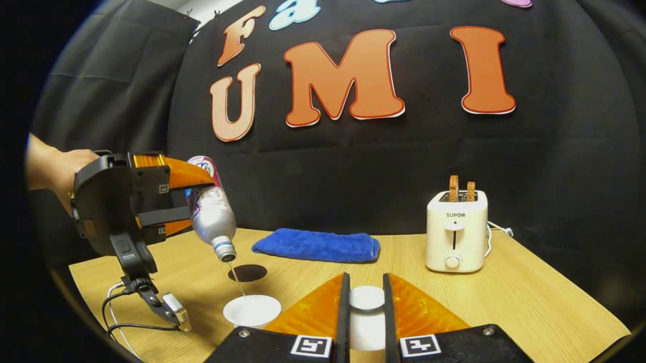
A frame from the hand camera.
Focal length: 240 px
Q1. Can you tell if the blue cloth at pixel (318, 246) is closer to the camera than the white toaster at pixel (454, 239)?
A1. Nope.

Q2. Work out how far the spot at (244, 164) is from the camera's viewpoint. I need it in centimetres. Answer in a sentence.
A2. The distance from the camera to the spot at (244, 164) is 77.2cm.

Q3. How far is the dark round coaster at pixel (249, 272) located from the blue cloth at pixel (318, 246)? I need it in centimetres. Reply in plain English.
A3. Straight-line distance, the dark round coaster at pixel (249, 272) to the blue cloth at pixel (318, 246): 18.6cm.

Q4. Please estimate how far the spot at (434, 252) lies from the white toaster at pixel (454, 239). I need it in centimetres. Reply in plain English.
A4. Straight-line distance, the spot at (434, 252) to the white toaster at pixel (454, 239): 5.0cm.

Q5. Let me know the depth of the spot at (459, 46). I need it in centimetres. Answer in a sentence.
A5. The distance from the camera to the spot at (459, 46) comes out to 39.1cm.

